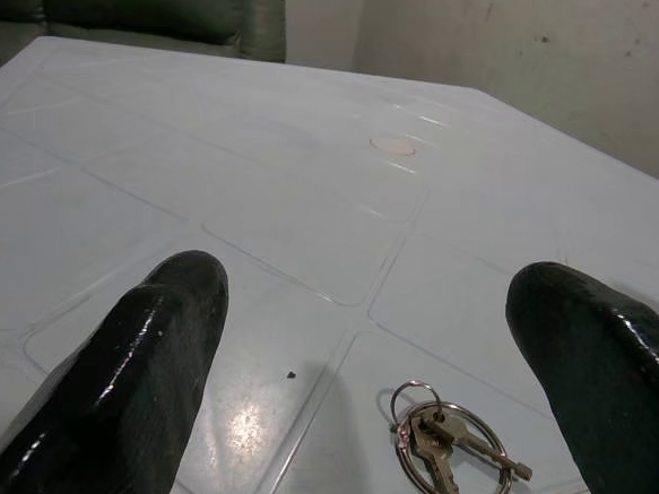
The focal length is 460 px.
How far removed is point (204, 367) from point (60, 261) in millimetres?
175

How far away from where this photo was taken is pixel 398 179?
0.411 m

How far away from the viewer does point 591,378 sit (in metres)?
0.074

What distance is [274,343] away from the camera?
8.10 inches

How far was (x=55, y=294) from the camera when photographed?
20.6 centimetres

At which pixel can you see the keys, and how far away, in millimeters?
(433,447), 172 millimeters

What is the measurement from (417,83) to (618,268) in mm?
618

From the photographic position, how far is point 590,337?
74 mm

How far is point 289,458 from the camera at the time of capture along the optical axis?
0.160 metres

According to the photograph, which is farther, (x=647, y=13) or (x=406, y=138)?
(x=647, y=13)

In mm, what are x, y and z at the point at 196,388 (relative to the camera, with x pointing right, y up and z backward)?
(-24, -26, -85)

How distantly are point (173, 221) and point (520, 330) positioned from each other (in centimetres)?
22.8

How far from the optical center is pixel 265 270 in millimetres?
252

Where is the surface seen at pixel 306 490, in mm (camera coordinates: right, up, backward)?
(-7, -79, -151)

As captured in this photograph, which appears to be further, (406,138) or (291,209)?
(406,138)

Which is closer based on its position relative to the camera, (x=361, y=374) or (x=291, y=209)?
(x=361, y=374)

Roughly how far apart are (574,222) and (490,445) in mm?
281

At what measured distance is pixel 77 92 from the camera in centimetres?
46.1
